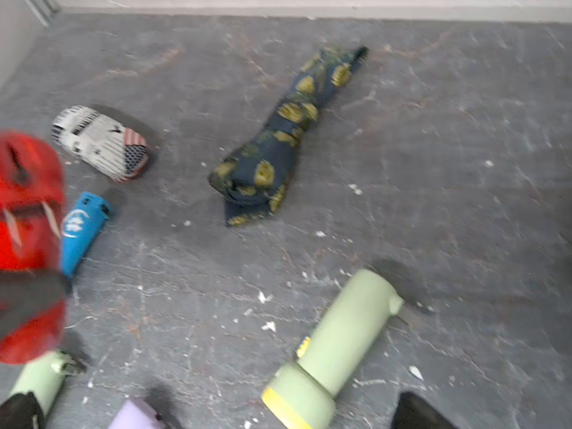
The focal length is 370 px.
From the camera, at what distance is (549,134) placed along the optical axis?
13.63 inches

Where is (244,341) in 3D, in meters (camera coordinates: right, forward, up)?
(-0.038, 0.315, -0.100)

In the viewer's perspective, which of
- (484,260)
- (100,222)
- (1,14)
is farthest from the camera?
(1,14)

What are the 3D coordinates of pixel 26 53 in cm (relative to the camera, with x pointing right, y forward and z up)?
(-46.4, 57.5, 26.8)

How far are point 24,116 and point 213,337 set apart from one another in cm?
45.4

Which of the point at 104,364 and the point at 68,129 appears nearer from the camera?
the point at 104,364

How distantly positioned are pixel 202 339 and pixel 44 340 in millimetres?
159

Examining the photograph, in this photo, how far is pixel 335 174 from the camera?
1.198 ft

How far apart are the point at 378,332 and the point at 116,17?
1.909 ft

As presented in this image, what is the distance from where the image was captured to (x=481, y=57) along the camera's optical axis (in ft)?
1.28

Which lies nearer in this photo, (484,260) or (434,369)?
(434,369)

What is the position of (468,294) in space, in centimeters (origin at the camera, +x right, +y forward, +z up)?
(13.1, 30.6, -5.5)

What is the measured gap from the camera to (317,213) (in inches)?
13.84

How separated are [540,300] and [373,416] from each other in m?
0.14

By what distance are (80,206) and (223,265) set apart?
0.565ft

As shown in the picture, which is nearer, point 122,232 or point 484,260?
point 484,260

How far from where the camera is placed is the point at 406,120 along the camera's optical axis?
376 millimetres

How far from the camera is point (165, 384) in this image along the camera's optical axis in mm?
310

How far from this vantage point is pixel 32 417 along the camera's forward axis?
75mm

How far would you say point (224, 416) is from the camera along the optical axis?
29.4 centimetres

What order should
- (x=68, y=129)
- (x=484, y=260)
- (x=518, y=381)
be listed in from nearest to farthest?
(x=518, y=381)
(x=484, y=260)
(x=68, y=129)

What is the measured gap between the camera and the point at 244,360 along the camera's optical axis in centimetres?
30.9

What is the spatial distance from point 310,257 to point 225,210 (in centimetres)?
9.7
